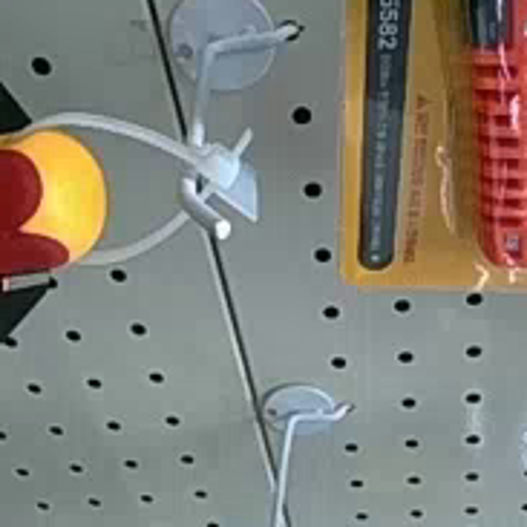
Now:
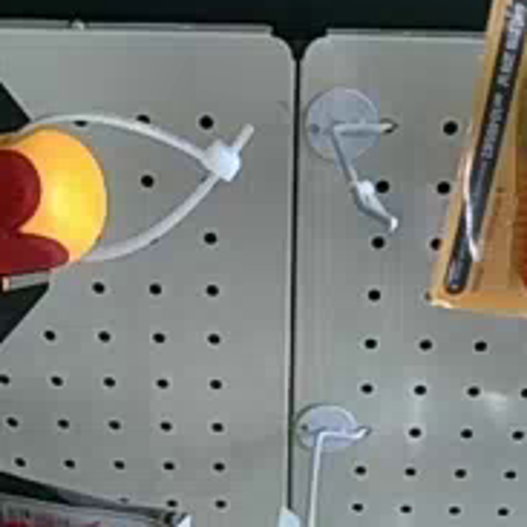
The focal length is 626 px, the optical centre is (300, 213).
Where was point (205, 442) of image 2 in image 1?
[164, 436]
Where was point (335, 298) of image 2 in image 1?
[275, 265]
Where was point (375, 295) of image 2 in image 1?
[324, 255]
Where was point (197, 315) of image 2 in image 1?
[109, 304]
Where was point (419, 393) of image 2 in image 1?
[404, 360]
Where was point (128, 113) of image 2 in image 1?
out of view
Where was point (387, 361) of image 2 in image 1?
[357, 330]
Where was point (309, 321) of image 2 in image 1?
[248, 292]
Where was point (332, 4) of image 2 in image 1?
out of view
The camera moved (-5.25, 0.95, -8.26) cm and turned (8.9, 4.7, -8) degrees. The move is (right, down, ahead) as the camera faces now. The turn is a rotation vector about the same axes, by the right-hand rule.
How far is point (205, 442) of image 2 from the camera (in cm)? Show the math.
Match in image 1: (164, 436)
Lens distortion: small
With the camera's turn undone = (164, 436) rotated by (-8.9, -4.7, 8) degrees = (57, 532)
Disparity in x = 57 - 205 = -148 px
Pixels from centre = 57 - 300 = -243 px
Depth = (focal length * move right - pixels from centre * move ahead) / disparity = (626 * (-5.25) - (-243) * (-8.26)) / (-148) = (-3286.5 - 2007.18) / (-148) = -5293.68 / (-148) = 35.8 cm
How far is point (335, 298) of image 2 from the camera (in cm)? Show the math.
Match in image 1: (275, 265)
Lens distortion: small
With the camera's turn undone = (275, 265) rotated by (-8.9, -4.7, 8) degrees = (208, 358)
Disparity in x = 208 - 335 = -127 px
Pixels from centre = 208 - 300 = -92 px
Depth = (focal length * move right - pixels from centre * move ahead) / disparity = (626 * (-5.25) - (-92) * (-8.26)) / (-127) = (-3286.5 - 759.92) / (-127) = -4046.42 / (-127) = 31.9 cm
